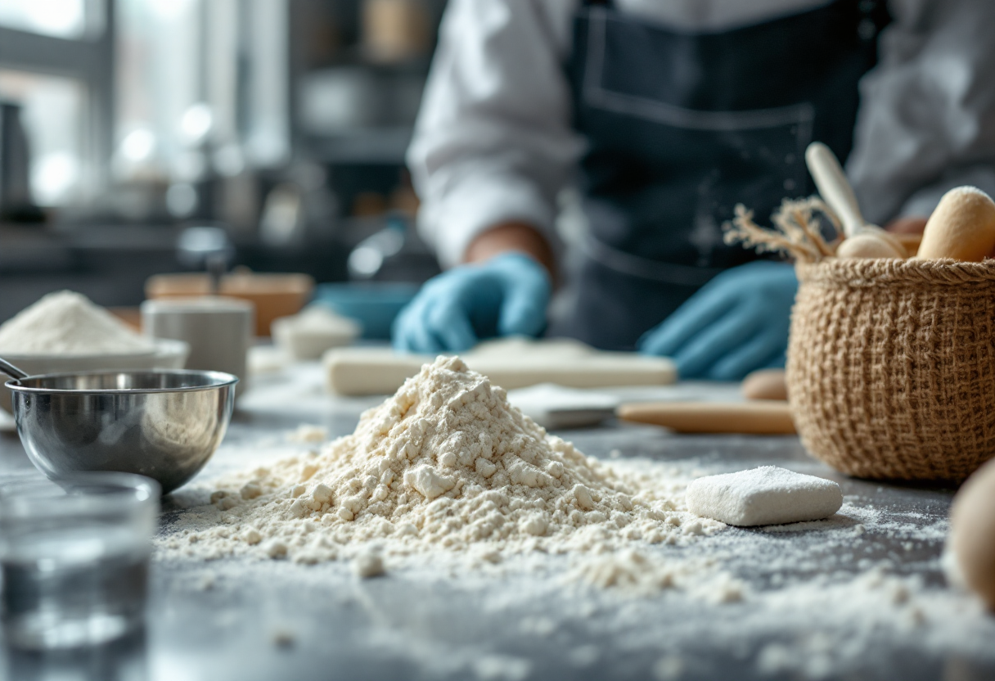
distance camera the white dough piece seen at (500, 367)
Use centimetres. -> approximately 97.2 cm
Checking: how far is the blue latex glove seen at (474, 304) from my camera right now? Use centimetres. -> approximately 115.0 cm
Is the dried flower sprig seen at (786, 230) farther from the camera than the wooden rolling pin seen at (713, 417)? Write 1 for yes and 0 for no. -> 0
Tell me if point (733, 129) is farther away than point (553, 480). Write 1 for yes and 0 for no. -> 1
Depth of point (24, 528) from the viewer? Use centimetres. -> approximately 53.9 cm
